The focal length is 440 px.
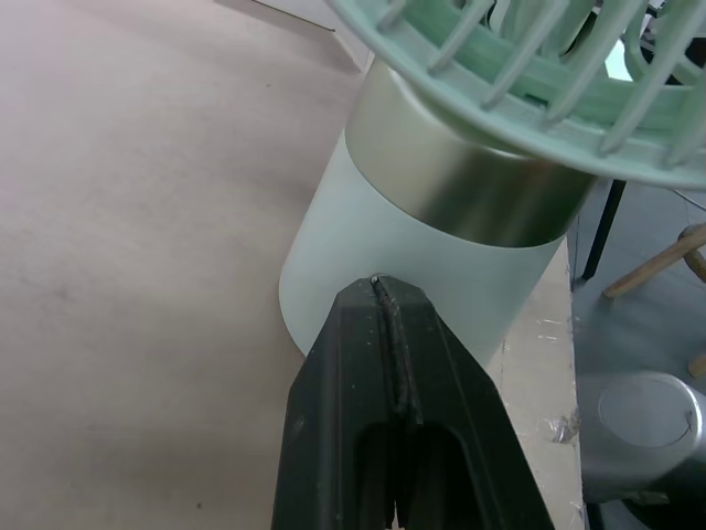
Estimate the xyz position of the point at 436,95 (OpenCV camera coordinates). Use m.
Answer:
(0.013, -0.026, 0.068)

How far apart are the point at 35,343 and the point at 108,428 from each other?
3.3cm

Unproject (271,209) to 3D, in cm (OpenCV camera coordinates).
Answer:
(-3.3, -2.1, 17.5)

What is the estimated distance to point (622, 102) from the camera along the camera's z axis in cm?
6.8

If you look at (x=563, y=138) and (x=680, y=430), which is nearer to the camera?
(x=563, y=138)

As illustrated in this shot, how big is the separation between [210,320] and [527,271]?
0.093m

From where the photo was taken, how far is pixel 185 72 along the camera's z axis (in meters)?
0.230

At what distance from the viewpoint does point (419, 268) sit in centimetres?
10.3

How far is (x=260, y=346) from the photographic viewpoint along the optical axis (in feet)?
0.436

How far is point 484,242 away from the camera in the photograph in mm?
97

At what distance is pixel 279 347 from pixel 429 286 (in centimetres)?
5.4

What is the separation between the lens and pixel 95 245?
14.1 cm

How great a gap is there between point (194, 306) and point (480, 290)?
0.284 ft

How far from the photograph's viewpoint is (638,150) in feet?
0.218

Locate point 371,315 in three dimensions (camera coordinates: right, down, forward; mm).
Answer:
(3, 10, 80)

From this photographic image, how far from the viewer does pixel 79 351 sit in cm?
11.7

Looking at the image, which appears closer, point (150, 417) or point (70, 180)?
point (150, 417)

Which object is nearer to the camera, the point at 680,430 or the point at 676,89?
the point at 676,89

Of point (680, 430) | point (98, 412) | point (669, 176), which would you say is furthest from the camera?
point (680, 430)

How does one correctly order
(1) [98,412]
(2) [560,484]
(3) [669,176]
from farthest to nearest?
(2) [560,484], (1) [98,412], (3) [669,176]

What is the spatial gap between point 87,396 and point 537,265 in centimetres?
12.0

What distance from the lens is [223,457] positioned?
4.28 inches

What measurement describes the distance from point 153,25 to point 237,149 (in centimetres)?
12.8
